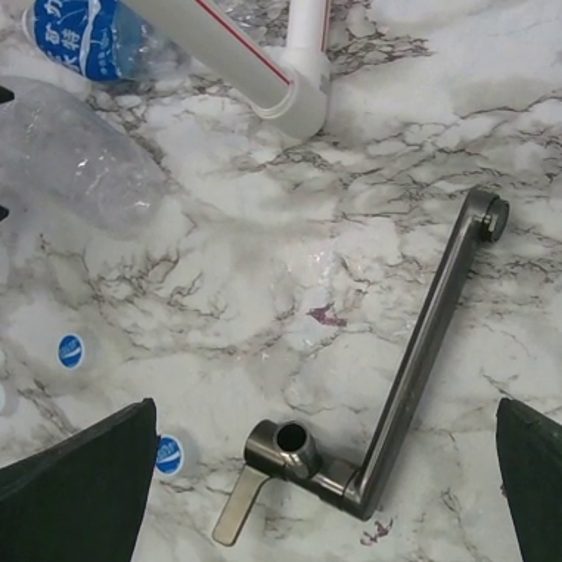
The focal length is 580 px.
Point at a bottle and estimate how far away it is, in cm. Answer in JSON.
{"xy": [44, 136], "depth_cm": 47.9}
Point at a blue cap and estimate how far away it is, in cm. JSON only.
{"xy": [170, 458], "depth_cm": 39.1}
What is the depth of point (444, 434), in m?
0.330
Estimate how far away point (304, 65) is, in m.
0.343
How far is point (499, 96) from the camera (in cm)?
32.6
